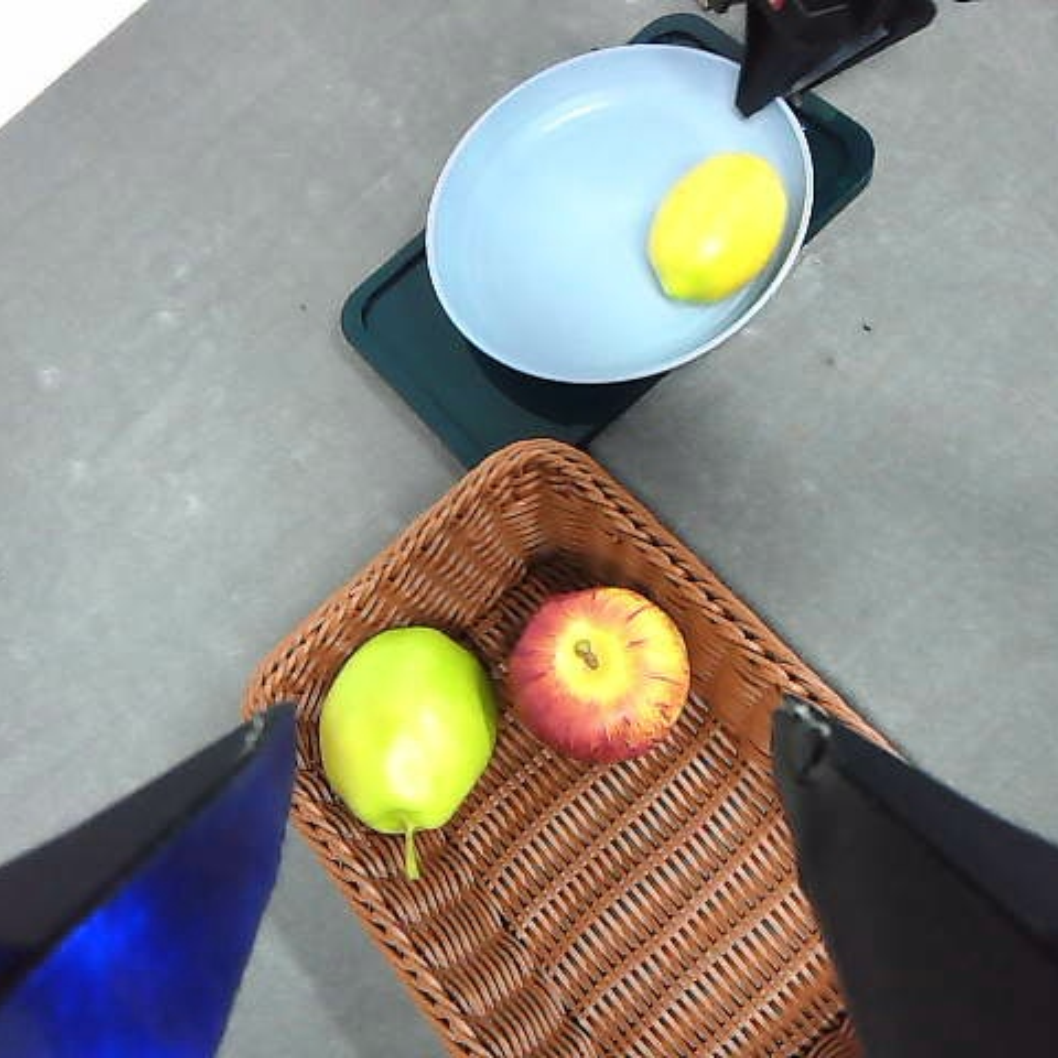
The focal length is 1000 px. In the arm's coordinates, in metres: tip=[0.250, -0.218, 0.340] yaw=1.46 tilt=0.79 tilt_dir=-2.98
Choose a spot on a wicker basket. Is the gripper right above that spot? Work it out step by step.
Wicker basket: pixel (697, 926)
Where the gripper would land: (740, 878)
Offset right in the image ≈ -0.019 m
Offset up in the image ≈ -0.019 m
Image right, in the arm's axes = (cos(yaw), sin(yaw)) = (cos(1.46), sin(1.46)) = (0.111, 0.994)
Image up, in the arm's axes = (-sin(yaw), cos(yaw)) = (-0.994, 0.111)
Move = offset right * image right + offset up * image up = -0.019 * (0.111, 0.994) + (-0.019) * (-0.994, 0.111) = (0.017, -0.021) m
New position = tip + move = (0.250, -0.218) + (0.017, -0.021) = (0.267, -0.239) m
Distance to move = sqrt(0.017^2 + (-0.021)^2) = 0.027 m
Lined up (within 0.02 m)? 0.027 >= 0.02, so no
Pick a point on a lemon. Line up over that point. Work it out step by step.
Lemon: pixel (719, 225)
Where the gripper would land: (740, 878)
Offset right in the image ≈ 0.018 m (measured in the arm's xy plane; from this camera angle, the point appears left of the landing spot)
Offset up in the image ≈ 0.296 m
Image right, in the arm's axes = (cos(yaw), sin(yaw)) = (cos(1.46), sin(1.46)) = (0.111, 0.994)
Image up, in the arm's axes = (-sin(yaw), cos(yaw)) = (-0.994, 0.111)
Move = offset right * image right + offset up * image up = 0.018 * (0.111, 0.994) + 0.296 * (-0.994, 0.111) = (-0.292, 0.051) m
New position = tip + move = (0.250, -0.218) + (-0.292, 0.051) = (-0.042, -0.167) m
Distance to move = sqrt((-0.292)^2 + 0.051^2) = 0.296 m
Lined up before moving (within 0.02 m)? 0.296 >= 0.02, so no
